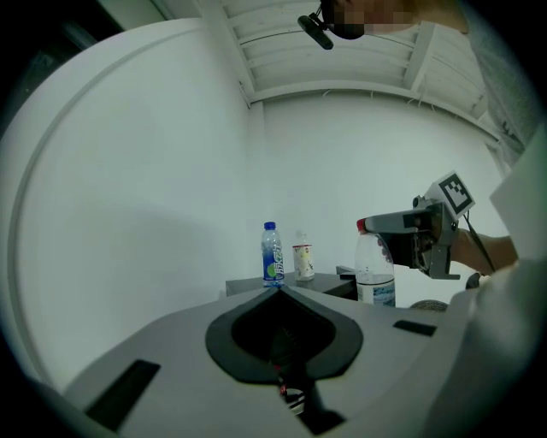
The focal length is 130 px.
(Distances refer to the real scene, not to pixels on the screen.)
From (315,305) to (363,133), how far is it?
1409 millimetres

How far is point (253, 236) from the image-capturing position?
817 mm

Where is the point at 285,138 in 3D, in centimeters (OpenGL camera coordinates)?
(9.1, 70.7, -100.5)

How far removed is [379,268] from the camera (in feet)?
0.535

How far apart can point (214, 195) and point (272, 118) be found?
106.8 cm

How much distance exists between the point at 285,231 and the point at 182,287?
2.123ft

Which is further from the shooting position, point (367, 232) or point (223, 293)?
point (223, 293)

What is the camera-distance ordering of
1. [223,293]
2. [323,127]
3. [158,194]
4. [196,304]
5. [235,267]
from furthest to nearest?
[323,127] → [235,267] → [223,293] → [196,304] → [158,194]

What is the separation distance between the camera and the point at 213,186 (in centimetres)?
55.1

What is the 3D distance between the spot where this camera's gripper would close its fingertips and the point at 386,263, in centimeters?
18.3

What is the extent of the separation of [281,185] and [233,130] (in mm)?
527

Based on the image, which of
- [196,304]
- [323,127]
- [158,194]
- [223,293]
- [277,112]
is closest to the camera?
[158,194]

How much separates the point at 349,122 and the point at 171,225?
4.980ft

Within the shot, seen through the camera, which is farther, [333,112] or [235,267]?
[333,112]

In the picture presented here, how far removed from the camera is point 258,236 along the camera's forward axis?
2.664 feet

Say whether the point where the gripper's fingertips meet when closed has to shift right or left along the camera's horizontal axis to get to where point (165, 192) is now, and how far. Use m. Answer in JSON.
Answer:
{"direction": "left", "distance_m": 0.335}

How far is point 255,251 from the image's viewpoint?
2.595ft

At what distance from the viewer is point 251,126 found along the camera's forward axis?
1.049 m

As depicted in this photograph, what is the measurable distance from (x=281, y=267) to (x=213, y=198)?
0.417 meters

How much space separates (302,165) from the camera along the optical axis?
3.032 feet

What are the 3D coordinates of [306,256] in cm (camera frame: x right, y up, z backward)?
(10.9, -12.5, -42.7)

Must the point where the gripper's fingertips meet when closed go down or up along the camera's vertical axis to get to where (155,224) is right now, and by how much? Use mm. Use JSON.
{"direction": "up", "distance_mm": 41}

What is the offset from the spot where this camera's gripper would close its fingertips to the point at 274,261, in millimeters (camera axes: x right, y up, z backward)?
(-7, -74, -273)

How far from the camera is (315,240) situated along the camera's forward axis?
80.2cm

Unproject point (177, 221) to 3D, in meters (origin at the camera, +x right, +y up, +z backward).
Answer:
(-0.307, -0.007, -0.351)

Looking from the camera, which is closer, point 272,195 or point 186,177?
point 186,177

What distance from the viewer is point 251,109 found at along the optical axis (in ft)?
3.661
